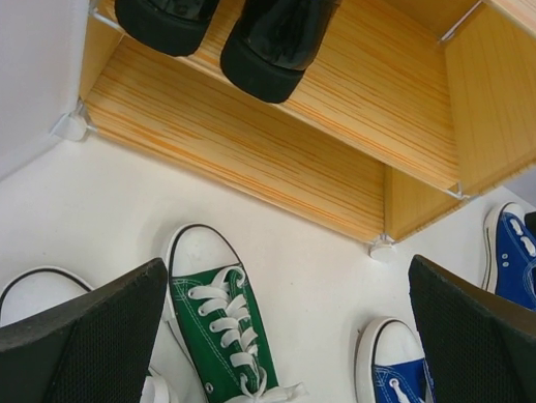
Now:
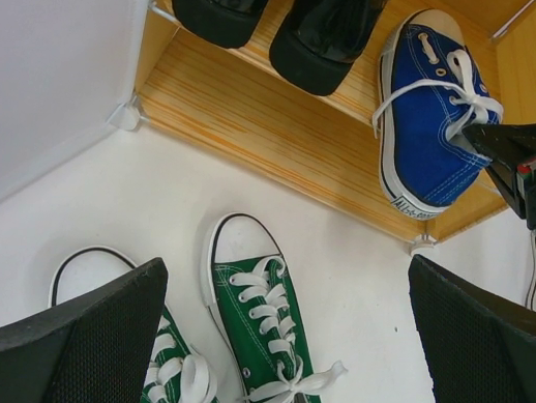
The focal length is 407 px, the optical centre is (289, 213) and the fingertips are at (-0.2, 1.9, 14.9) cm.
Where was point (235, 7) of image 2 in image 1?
[182, 15]
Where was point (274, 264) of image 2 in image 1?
[234, 274]
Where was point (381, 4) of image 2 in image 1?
[330, 12]
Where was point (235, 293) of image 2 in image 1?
[194, 307]
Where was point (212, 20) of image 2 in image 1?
[158, 28]
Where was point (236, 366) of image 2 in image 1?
[198, 382]
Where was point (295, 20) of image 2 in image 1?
[245, 27]
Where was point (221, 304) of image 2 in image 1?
[181, 318]
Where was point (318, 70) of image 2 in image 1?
[270, 79]
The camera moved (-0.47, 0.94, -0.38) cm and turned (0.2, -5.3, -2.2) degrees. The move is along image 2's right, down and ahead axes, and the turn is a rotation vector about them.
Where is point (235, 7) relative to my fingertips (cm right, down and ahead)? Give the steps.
Same point in image 1: (182, 15)
Lens distortion: small
With the camera's turn undone = (182, 15) rotated by (-0.2, 5.3, 2.2) degrees = (229, 17)
Shift in y = 17 - 7 = 10 px
Pixels from centre = 17 - 213 = -196 px
Depth = (focal length * move down - pixels from centre * move ahead) / shift = (407 * 0.94 - (-196) * (-0.38)) / 10 = (382.58 - 74.48) / 10 = 308.1 / 10 = 30.8 cm
Right of the camera ≈ -4.2 cm
Down from the camera ≈ -15.7 cm
Offset = (right, down, depth) - fingertips = (-4.2, -15.7, 30.8) - (-0.2, 1.9, 14.9) = (-4.0, -17.6, 15.9) cm
Between the fingers? no
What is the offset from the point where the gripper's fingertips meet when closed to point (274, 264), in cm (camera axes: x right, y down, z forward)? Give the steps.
Same point in image 1: (234, 274)
Lens distortion: small
With the camera's turn undone = (234, 274) rotated by (-0.2, 5.3, 2.2) degrees = (270, 274)
Shift in y = 274 - 264 = 10 px
Pixels from centre = 274 - 213 = 61 px
Depth = (focal length * move down - pixels from centre * move ahead) / shift = (407 * 0.94 - 61 * (-0.38)) / 10 = (382.58 - (-23.18)) / 10 = 405.76 / 10 = 40.6 cm
Right of the camera = (x - centre x) * depth / focal length = (274 - 289) * 40.6 / 407 = -1.5 cm
Down from the camera = (y - centre y) * depth / focal length = (264 - 213) * 40.6 / 407 = 5.1 cm
Offset = (right, down, depth) - fingertips = (-1.5, 5.1, 40.6) - (-0.2, 1.9, 14.9) = (-1.3, 3.2, 25.7) cm
Between the fingers? no
